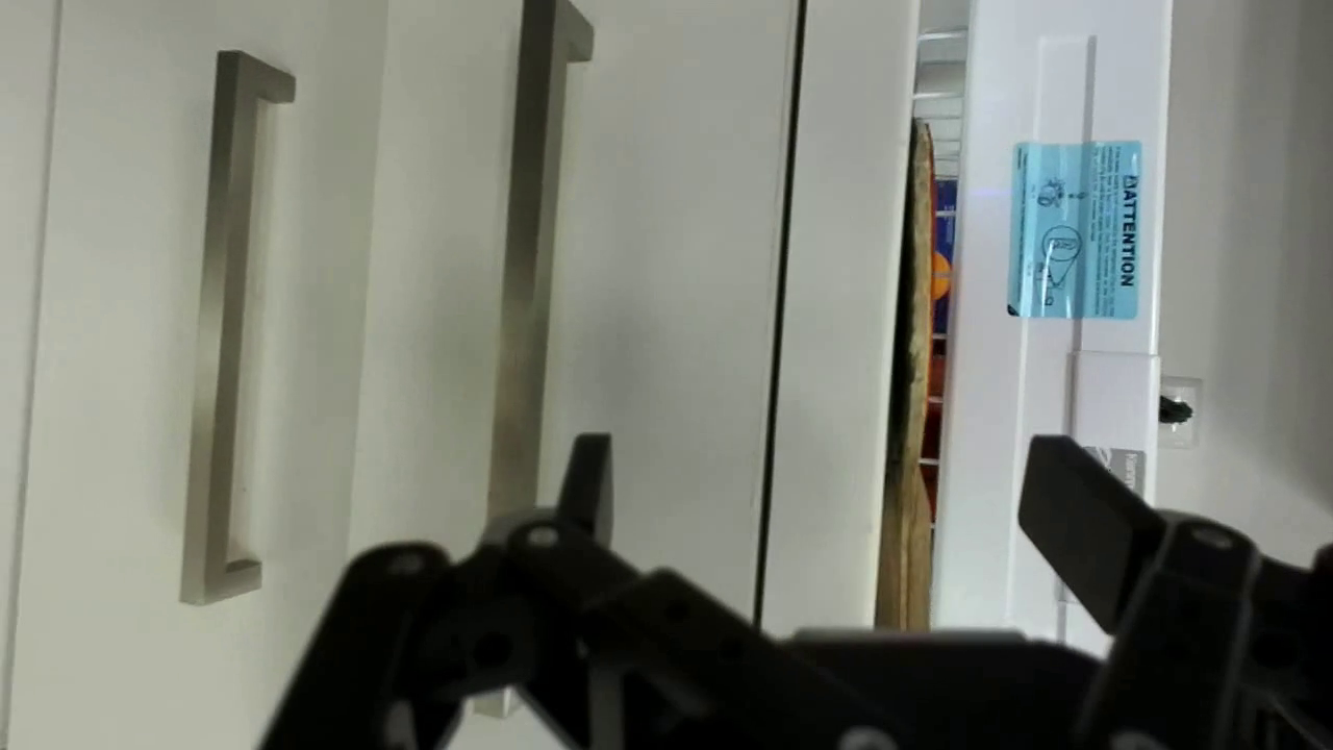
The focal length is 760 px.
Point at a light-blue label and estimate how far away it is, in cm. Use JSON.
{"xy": [1076, 225], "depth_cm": 40.7}
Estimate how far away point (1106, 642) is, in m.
0.39
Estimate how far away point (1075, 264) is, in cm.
40.5
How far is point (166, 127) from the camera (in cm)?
37.7
